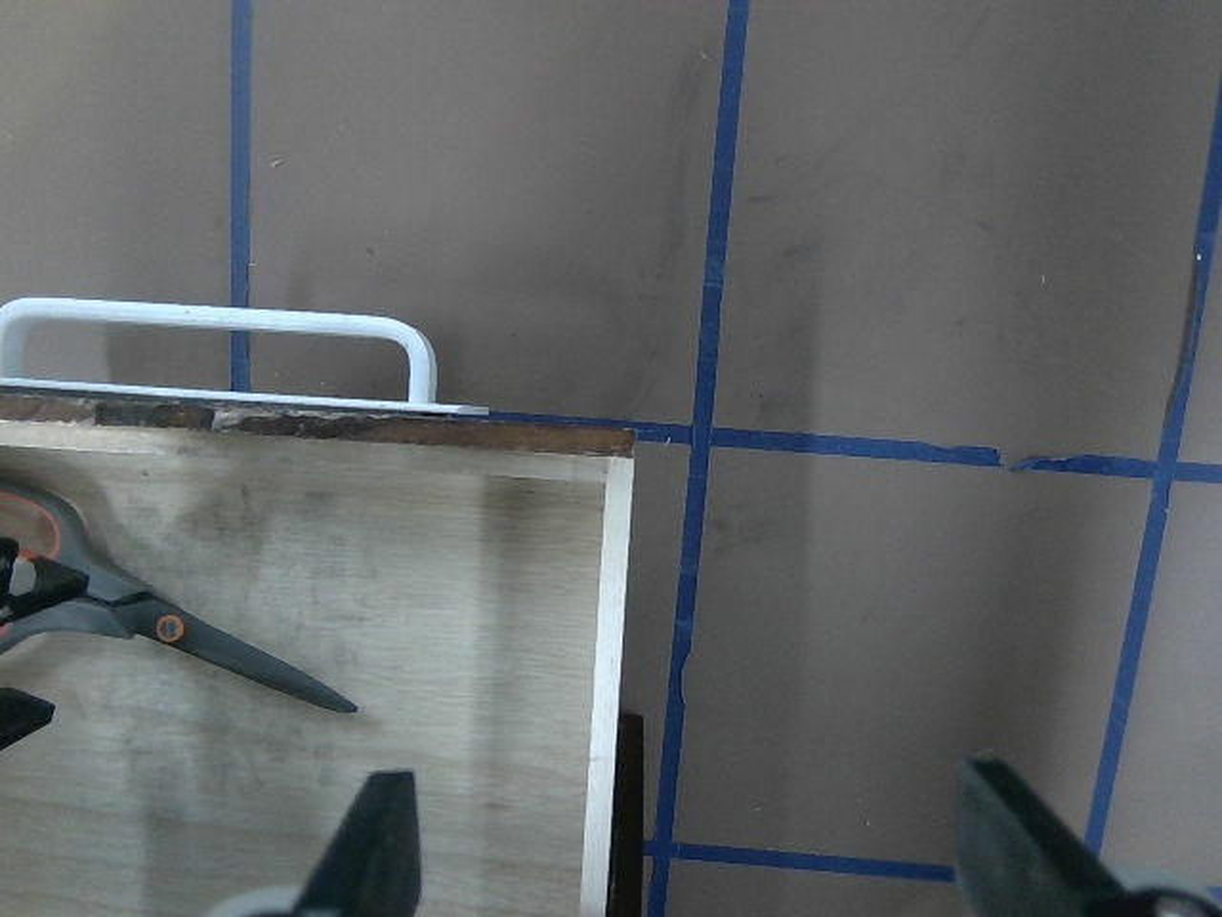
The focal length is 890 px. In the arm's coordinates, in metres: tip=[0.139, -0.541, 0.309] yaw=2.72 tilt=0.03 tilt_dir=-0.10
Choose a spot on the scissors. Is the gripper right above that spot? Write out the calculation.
Scissors: pixel (65, 587)
Where the gripper would land: (658, 508)
Offset right in the image ≈ -0.218 m
Offset up in the image ≈ -0.001 m
Image right, in the arm's axes = (cos(yaw), sin(yaw)) = (cos(2.72), sin(2.72)) = (-0.912, 0.409)
Image up, in the arm's axes = (-sin(yaw), cos(yaw)) = (-0.409, -0.912)
Move = offset right × image right + offset up × image up = -0.218 × (-0.912, 0.409) + (-0.001) × (-0.409, -0.912) = (0.199, -0.088) m
Target = tip + move = (0.139, -0.541) + (0.199, -0.088) = (0.338, -0.629) m
Length of the move = √(0.199² + (-0.088)²) = 0.218 m
Lined up (within 0.02 m)? 0.218 ≥ 0.02, so no
